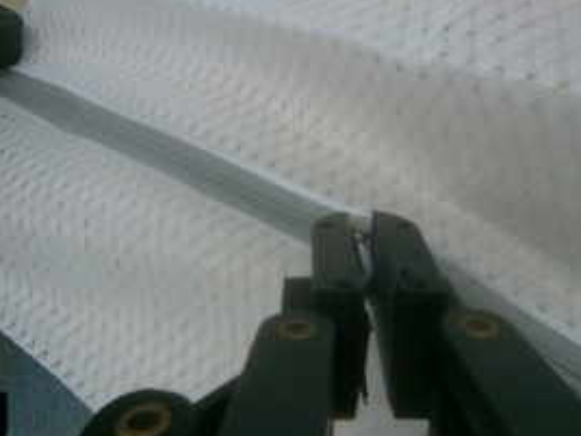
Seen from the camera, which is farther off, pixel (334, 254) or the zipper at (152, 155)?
zipper at (152, 155)
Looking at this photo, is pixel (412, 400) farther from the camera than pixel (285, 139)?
No.
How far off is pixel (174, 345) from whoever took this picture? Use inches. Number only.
6.5
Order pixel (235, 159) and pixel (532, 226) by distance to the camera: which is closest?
pixel (532, 226)
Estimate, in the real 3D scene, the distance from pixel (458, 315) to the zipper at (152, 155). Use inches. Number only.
5.6
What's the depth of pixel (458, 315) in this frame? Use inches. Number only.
2.8
